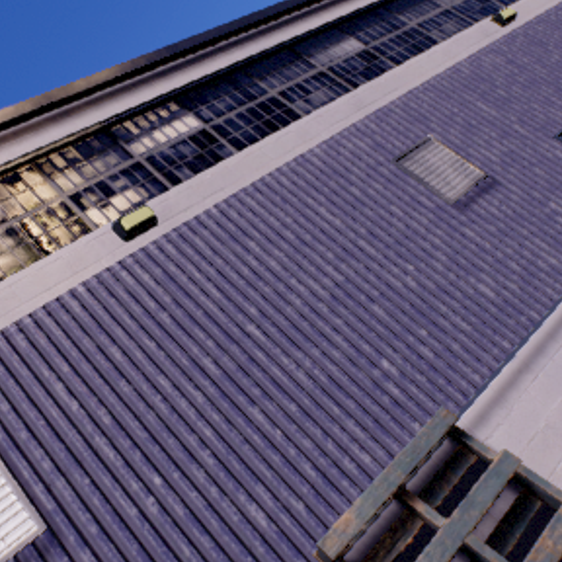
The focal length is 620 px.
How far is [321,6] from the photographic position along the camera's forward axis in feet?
36.8

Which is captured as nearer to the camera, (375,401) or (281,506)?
(281,506)

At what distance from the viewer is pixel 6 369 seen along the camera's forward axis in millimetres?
5596

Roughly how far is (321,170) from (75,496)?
205 inches

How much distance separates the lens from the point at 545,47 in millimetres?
12145

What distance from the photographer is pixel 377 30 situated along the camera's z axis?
11.5 meters

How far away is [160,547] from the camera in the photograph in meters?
5.17

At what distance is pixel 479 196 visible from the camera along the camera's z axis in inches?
355

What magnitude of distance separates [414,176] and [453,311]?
2150 mm

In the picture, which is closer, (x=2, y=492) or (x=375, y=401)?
(x=2, y=492)

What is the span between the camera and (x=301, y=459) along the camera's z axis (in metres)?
6.00

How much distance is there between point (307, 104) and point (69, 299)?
5.11 meters

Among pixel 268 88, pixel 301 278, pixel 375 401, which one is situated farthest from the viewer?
pixel 268 88

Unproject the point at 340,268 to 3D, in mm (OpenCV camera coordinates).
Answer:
(636, -172, 7549)

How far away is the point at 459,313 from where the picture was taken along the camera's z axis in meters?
7.64

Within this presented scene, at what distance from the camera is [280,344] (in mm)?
6675

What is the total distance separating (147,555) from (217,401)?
1521 mm

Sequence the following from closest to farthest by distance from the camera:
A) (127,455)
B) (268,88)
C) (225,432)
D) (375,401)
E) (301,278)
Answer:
(127,455)
(225,432)
(375,401)
(301,278)
(268,88)

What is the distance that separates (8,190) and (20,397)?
279cm

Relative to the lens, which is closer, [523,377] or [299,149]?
[523,377]

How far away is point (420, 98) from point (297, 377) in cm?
564

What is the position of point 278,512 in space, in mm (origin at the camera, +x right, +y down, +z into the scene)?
(-73, 1975, 5648)

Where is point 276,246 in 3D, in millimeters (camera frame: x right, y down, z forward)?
(-99, -420, 7471)
